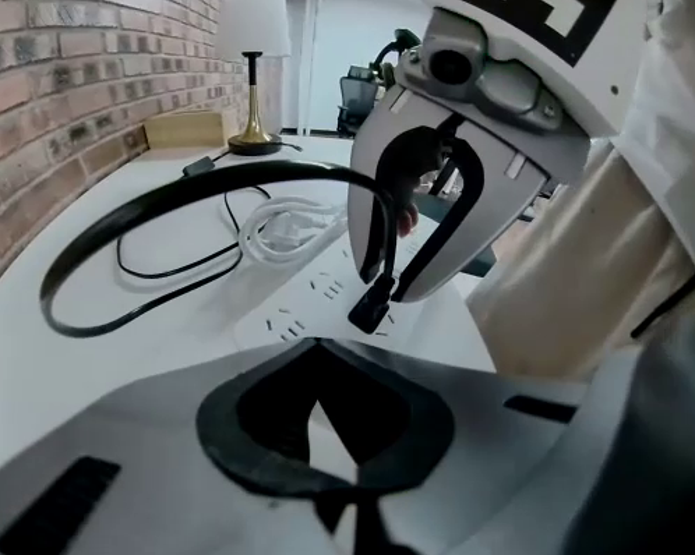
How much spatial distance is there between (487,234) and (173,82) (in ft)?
2.808

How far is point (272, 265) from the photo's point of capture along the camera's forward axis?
0.166 metres

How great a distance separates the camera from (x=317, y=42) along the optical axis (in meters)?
1.932

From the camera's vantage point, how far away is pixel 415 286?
113 mm

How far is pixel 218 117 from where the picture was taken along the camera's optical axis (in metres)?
0.348

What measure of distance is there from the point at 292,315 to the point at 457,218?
11.3 centimetres

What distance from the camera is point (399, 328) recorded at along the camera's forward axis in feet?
0.492

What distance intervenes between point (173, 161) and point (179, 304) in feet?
1.279

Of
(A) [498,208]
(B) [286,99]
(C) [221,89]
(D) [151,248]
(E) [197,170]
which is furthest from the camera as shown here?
(B) [286,99]

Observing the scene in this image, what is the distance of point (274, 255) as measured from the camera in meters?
0.165

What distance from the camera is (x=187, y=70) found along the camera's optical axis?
1.214 feet

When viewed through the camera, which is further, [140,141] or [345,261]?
[140,141]

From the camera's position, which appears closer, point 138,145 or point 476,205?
point 476,205

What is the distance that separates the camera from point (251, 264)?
18.6 centimetres

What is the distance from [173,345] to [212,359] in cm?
3.4

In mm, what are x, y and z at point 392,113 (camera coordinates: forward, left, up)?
(93, -28, 87)

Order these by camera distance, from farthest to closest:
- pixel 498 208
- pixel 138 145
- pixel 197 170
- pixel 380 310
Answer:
pixel 138 145 → pixel 197 170 → pixel 380 310 → pixel 498 208

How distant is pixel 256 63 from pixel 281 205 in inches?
15.21

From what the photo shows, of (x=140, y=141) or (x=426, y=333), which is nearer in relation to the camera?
(x=426, y=333)

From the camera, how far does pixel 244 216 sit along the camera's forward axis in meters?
0.230

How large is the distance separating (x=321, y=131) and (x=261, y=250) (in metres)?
3.792

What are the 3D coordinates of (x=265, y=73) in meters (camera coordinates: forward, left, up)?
(1.354, 0.742, 1.984)

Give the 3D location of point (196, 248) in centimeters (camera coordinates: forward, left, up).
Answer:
(18.4, 15.7, 2.5)
